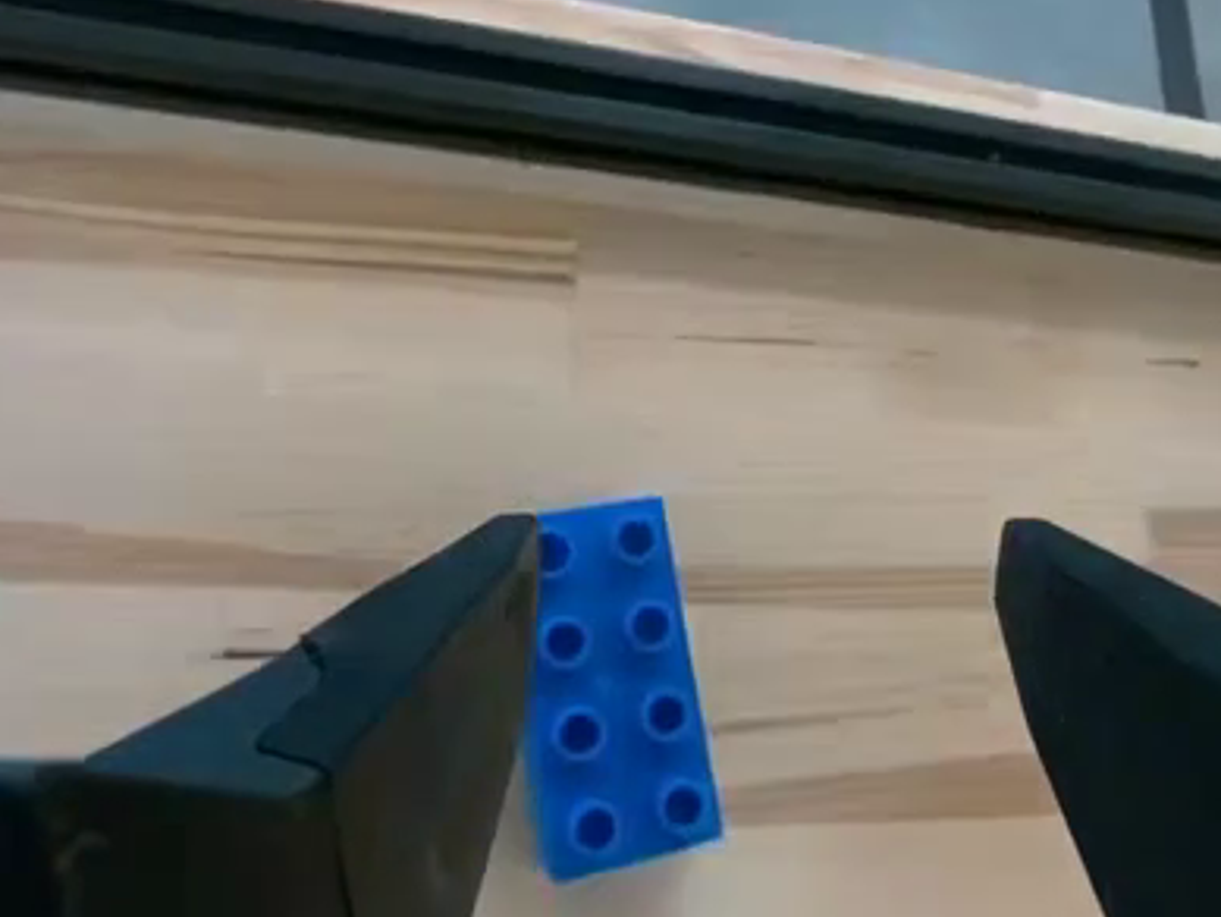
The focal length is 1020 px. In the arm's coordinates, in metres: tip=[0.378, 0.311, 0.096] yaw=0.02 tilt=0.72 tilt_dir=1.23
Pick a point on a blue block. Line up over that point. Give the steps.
Blue block: at (619, 683)
Spot straight below the gripper: (613, 633)
Error right in the picture: about 0.002 m
Error up in the picture: about -0.009 m
Picture right, in the arm's axes = (cos(yaw), sin(yaw)) = (cos(0.02), sin(0.02)) = (1.000, 0.020)
Picture up, in the arm's axes = (-sin(yaw), cos(yaw)) = (-0.020, 1.000)
Move = error right * picture right + error up * picture up = 0.002 * (1.000, 0.020) + (-0.009) * (-0.020, 1.000) = (0.002, -0.009) m
Target = tip + move = (0.378, 0.311) + (0.002, -0.009) = (0.380, 0.302) m
Distance to move = sqrt(0.002^2 + (-0.009)^2) = 0.009 m
Lined up before the move (within 0.02 m)? 0.009 < 0.02, so yes
